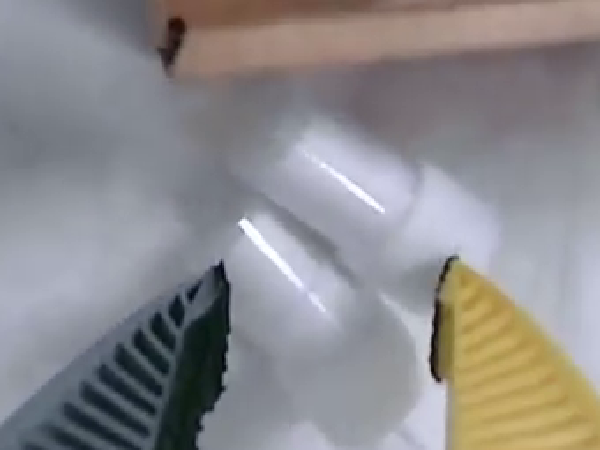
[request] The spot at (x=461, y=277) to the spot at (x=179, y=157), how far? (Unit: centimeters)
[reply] approx 5.0 centimeters
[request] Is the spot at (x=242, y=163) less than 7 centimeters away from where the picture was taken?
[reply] Nope
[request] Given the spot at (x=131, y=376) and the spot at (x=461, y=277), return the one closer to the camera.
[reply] The spot at (x=131, y=376), I think.
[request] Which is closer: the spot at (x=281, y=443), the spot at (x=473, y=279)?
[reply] The spot at (x=473, y=279), by the look of it.
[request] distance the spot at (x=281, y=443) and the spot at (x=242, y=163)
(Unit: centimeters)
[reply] The distance is about 5.1 centimeters.
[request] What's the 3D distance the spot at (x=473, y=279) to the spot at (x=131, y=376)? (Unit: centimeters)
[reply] About 5.3 centimeters.
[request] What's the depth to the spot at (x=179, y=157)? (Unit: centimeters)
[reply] I'd say 13.4 centimeters.
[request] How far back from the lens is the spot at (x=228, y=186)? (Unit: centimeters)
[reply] About 13.6 centimeters from the camera.
